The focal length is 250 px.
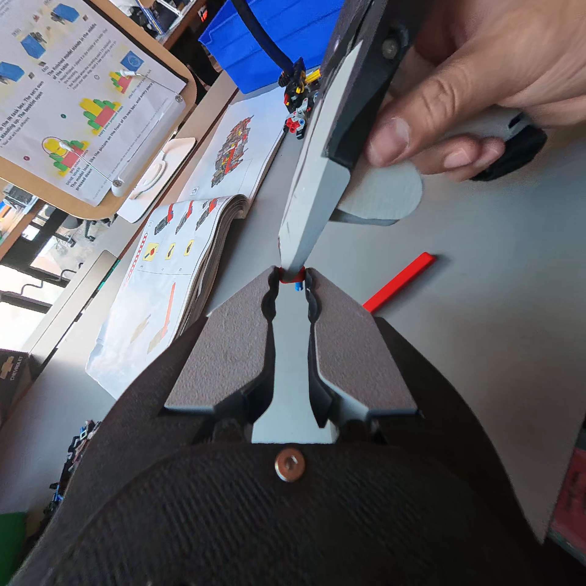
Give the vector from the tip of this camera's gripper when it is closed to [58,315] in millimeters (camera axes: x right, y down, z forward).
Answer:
(-478, 61, 348)

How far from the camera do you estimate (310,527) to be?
42 mm

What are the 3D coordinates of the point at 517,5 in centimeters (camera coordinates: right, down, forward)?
(7.9, -10.1, 8.6)

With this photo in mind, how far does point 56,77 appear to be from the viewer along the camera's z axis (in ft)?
1.240

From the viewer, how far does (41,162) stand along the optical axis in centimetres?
37.0

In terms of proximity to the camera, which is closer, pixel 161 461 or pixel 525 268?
pixel 161 461

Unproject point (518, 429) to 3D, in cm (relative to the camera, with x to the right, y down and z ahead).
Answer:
(11.0, 6.6, 12.0)

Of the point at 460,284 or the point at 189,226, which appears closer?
the point at 460,284

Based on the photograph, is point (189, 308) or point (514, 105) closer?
point (514, 105)

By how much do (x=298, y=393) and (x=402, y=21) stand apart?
0.195 meters

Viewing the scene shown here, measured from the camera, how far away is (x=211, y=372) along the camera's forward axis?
0.073 m

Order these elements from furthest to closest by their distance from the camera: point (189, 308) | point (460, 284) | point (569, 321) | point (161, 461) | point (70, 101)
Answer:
point (70, 101) > point (189, 308) > point (460, 284) > point (569, 321) > point (161, 461)

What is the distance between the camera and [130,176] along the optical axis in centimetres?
40.7

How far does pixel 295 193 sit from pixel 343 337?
7.7 cm

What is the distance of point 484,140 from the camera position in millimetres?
126

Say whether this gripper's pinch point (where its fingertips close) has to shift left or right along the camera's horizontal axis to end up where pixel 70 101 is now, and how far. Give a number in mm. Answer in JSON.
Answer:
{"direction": "left", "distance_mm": 347}

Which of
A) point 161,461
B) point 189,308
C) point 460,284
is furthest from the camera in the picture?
point 189,308

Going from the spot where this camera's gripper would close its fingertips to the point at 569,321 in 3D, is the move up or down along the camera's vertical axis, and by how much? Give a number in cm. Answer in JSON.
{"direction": "down", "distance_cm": 3.0}

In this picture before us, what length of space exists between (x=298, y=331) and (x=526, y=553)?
16.7cm

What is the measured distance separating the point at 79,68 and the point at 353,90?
0.550 m

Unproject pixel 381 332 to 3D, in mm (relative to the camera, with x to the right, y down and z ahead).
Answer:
(32, 14, 88)

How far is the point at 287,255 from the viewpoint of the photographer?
13.1cm

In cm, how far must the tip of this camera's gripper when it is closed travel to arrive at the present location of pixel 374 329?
7.5

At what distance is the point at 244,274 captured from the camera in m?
0.269

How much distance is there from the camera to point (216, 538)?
0.041 metres

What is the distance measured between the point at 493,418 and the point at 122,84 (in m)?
0.637

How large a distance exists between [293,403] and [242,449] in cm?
13.9
